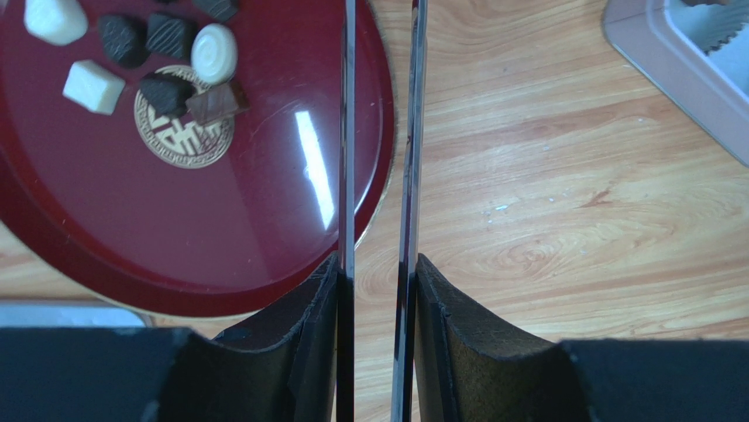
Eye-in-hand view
What's the distance from my viewpoint to the red plate near x=219, y=237 in meters? No need to be exact.
Answer: 0.30 m or so.
How much do the fingers need to go left or right to get in line with the red plate near x=219, y=237 in meters? No need to be exact.
Answer: Should be 0.13 m to the left.
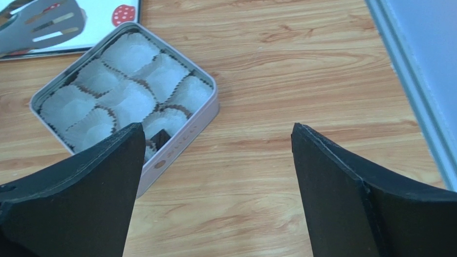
What's the distance from my viewpoint to the tin near x=188, y=133 in meters? No need to be exact.
Answer: 0.40 m or so.
How much do the fingers need to go left or right to get in line with the tin near x=188, y=133 in meters? No need to be exact.
Answer: Should be 0.04 m to the left.
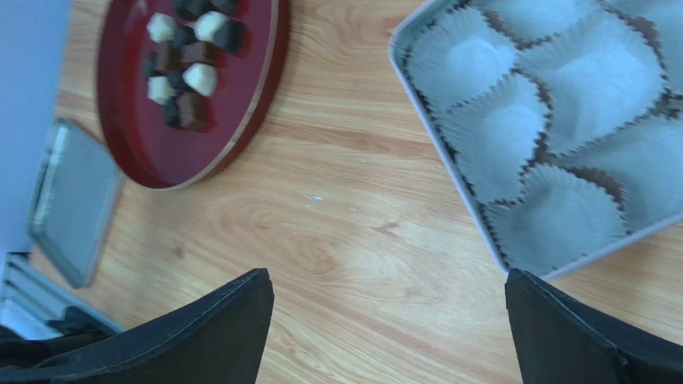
What's the distance from my viewpoint to the tin near x=445, y=157 in meters? No need to be exact.
Answer: 0.26 m or so.
How much do the fingers need to go left or right to get in line with the tin near x=445, y=157 in meters? No need to be exact.
Answer: Should be 0.03 m to the right.
